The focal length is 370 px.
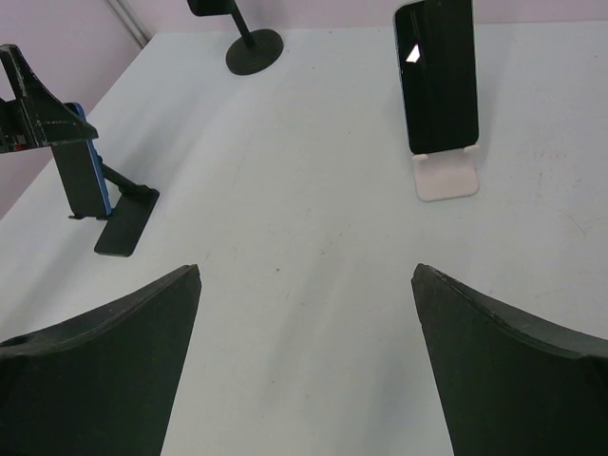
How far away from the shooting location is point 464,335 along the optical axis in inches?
4.02

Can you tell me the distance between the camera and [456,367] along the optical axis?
107mm

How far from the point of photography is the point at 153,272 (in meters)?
0.499

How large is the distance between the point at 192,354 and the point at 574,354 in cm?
41.6

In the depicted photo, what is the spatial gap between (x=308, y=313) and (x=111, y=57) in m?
0.786

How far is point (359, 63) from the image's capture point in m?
0.575

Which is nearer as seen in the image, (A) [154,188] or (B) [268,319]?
(B) [268,319]

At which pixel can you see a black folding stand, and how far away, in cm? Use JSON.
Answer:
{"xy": [123, 226], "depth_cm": 55.3}

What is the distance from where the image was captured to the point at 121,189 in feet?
1.887

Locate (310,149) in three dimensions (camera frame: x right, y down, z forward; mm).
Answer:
(3, -113, 518)

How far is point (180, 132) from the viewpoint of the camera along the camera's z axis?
635mm

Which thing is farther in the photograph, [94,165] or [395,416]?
[94,165]

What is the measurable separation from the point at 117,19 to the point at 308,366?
2.860 ft

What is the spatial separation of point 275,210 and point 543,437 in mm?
427

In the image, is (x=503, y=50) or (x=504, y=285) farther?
(x=503, y=50)

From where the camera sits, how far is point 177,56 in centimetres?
76.7

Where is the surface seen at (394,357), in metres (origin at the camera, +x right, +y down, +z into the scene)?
(0.082, 0.120, 0.350)

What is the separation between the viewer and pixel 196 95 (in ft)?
2.212

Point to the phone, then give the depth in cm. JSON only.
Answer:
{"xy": [86, 172], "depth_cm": 47.7}
